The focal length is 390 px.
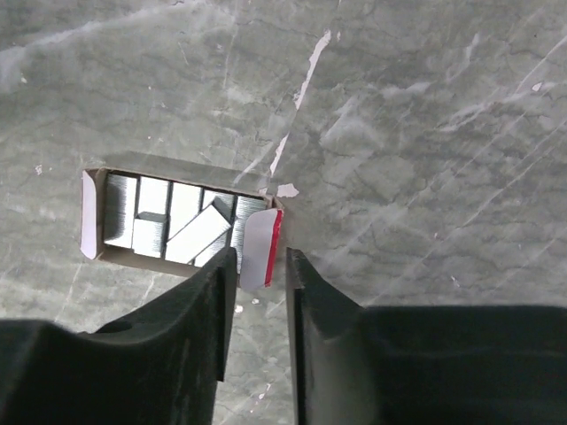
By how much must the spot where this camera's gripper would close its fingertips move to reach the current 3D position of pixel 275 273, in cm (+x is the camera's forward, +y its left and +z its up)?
(2.4, -0.5, -0.9)

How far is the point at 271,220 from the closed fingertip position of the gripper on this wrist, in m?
0.02

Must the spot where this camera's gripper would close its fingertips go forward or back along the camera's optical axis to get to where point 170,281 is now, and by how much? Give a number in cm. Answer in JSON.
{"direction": "forward", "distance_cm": 2.5}

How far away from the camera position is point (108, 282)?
175 millimetres

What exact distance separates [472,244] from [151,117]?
0.15m

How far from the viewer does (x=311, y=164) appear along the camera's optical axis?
159mm

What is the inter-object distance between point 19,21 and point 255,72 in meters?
0.09

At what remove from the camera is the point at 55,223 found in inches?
6.56

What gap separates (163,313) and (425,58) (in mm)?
131

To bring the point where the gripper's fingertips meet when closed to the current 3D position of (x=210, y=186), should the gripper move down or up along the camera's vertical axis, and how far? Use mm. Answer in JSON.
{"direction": "up", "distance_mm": 29}

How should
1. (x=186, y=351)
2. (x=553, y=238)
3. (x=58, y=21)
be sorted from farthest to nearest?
(x=553, y=238) > (x=58, y=21) > (x=186, y=351)

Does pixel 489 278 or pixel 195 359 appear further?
pixel 489 278

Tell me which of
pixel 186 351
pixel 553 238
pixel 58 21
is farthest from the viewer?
pixel 553 238

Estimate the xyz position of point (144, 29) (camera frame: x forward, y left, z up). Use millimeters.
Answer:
(144, 53, 70)

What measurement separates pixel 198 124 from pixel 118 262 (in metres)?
0.07

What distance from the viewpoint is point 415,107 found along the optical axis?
0.15 meters

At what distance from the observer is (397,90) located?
0.15 m

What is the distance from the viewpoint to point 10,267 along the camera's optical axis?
173 mm

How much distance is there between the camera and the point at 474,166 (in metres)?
0.16

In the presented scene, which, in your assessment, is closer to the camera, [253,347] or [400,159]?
[400,159]

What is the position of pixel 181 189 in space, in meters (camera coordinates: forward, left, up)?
(0.161, 0.043, 0.009)

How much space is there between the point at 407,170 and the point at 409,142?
12 mm

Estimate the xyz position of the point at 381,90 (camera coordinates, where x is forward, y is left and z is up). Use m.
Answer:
(0.151, -0.038, 0.048)

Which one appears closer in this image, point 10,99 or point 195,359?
point 195,359

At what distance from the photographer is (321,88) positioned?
0.15 metres

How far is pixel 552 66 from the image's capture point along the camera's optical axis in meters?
0.15

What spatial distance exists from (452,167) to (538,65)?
4.9 cm
